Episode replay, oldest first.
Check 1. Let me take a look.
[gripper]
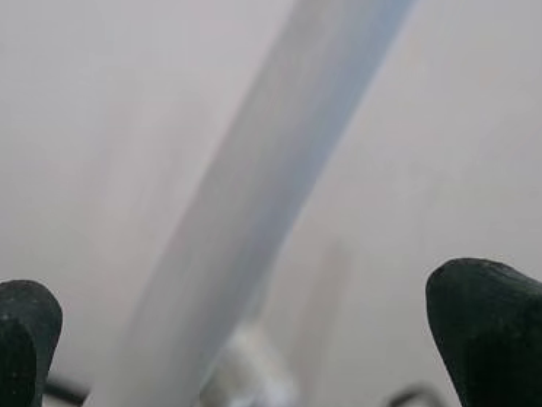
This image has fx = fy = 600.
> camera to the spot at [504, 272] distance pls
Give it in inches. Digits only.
3.7
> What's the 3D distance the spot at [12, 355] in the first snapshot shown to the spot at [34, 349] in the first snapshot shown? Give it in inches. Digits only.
0.3
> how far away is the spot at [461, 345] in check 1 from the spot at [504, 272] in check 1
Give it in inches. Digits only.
0.5
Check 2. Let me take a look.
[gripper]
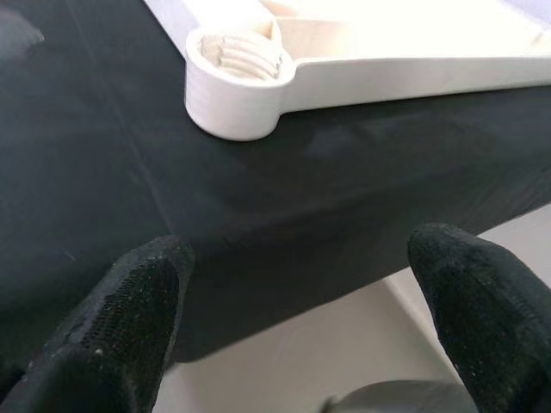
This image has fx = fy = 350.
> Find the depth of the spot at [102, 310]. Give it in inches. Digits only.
2.5
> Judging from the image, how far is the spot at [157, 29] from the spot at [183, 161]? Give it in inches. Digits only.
5.4
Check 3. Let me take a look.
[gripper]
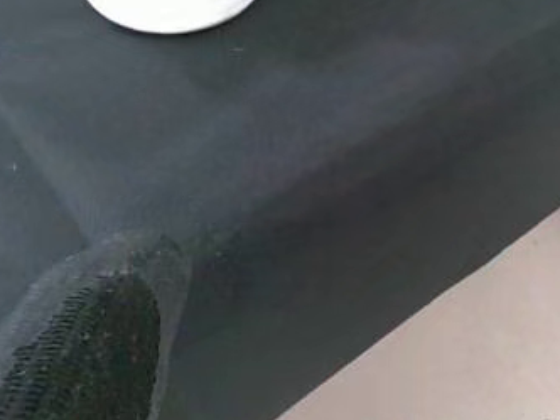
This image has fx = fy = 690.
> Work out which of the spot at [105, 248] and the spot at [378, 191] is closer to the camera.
spot at [105, 248]
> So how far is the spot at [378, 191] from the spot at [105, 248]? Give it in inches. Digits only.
5.8
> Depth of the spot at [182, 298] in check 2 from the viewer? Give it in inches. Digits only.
3.6
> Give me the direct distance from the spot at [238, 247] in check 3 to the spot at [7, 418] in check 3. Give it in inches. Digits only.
5.3
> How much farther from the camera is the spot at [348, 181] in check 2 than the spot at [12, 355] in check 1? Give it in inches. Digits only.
5.4
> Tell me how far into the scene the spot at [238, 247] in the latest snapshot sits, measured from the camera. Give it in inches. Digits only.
7.8
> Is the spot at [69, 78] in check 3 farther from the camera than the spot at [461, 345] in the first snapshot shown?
Yes.
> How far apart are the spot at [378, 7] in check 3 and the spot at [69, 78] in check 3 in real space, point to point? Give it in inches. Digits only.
4.3
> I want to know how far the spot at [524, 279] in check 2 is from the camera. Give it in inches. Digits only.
2.6
